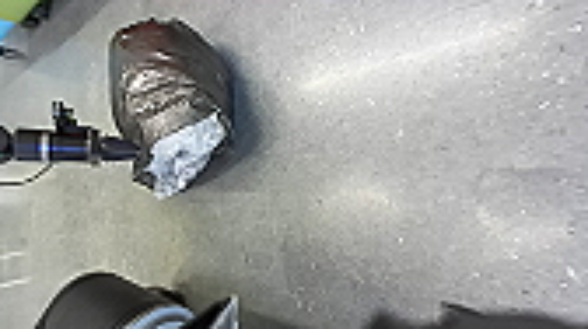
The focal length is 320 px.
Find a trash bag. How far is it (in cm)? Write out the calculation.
Pixel: (176, 75)
Edge pixels: (118, 120), (228, 84)
Apparent size = sqrt((228 - 118)**2 + (120 - 84)**2) = 116 px
Real size ~ 21.5 cm
Distance = focal length * real size / apparent size = 320 * 21.5 / 116 = 59.3 cm
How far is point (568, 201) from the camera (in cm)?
37.4
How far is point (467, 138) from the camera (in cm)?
43.6
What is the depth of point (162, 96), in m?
0.558
